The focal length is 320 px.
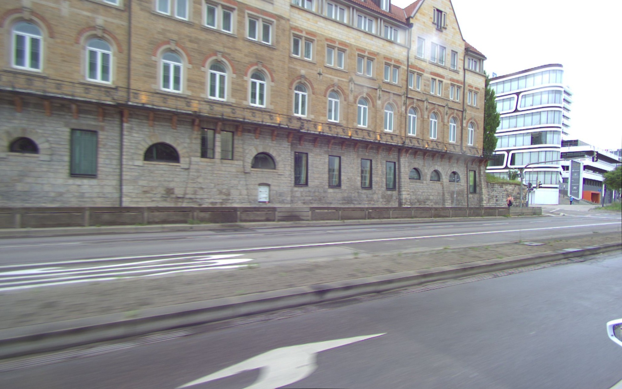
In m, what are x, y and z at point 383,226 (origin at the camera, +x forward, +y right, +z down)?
(16.58, 3.62, 1.49)

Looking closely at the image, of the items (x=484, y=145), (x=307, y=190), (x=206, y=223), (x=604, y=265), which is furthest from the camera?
(x=484, y=145)

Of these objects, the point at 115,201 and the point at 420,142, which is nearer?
the point at 115,201

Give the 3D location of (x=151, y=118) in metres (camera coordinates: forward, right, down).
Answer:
(17.35, -8.79, -4.11)

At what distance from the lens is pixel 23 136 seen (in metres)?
15.3

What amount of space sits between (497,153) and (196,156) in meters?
64.3

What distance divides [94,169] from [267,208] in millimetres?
9127

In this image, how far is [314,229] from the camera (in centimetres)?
1492

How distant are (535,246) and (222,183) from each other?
15.5 metres

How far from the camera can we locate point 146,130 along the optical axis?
1720 cm

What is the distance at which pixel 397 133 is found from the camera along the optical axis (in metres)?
27.8

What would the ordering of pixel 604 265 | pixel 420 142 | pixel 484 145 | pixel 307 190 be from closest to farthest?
1. pixel 604 265
2. pixel 307 190
3. pixel 420 142
4. pixel 484 145

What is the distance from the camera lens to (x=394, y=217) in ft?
71.0

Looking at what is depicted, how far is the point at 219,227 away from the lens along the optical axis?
15.1 metres

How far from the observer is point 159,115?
17.6m

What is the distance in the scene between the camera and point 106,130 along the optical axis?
55.0 feet

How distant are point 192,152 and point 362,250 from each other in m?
13.0

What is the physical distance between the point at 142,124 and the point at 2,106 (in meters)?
5.69

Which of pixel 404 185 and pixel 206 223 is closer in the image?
pixel 206 223

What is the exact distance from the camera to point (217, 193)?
62.0ft

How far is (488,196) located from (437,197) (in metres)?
8.93

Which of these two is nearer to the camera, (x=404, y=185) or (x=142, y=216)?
(x=142, y=216)

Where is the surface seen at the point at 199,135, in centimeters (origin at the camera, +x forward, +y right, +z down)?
(1882, -670, -347)
